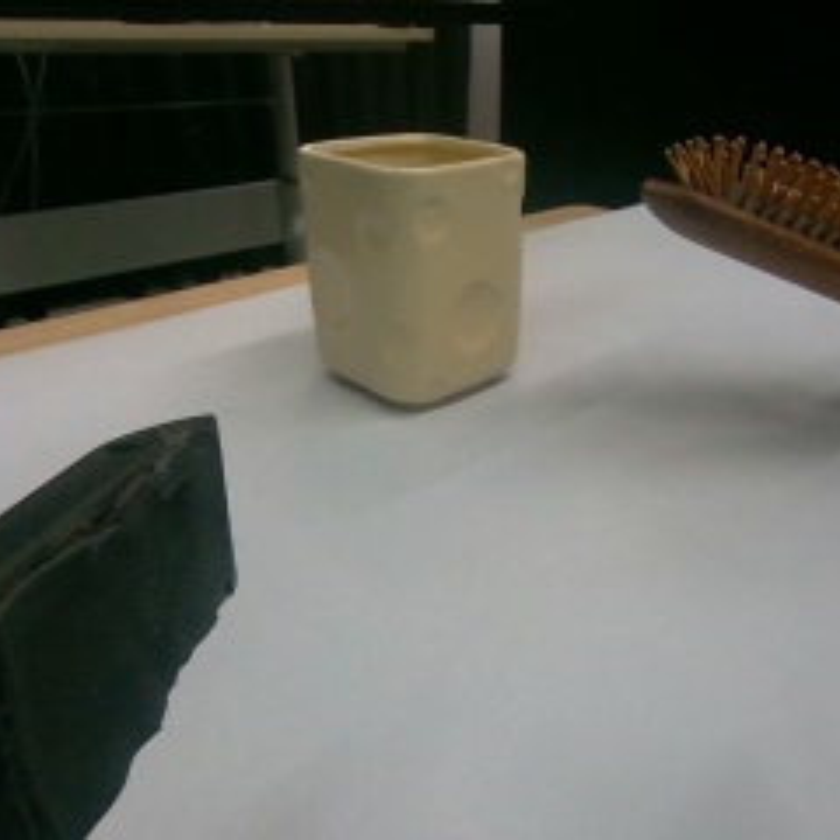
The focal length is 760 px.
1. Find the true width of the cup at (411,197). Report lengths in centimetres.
~9.7 cm
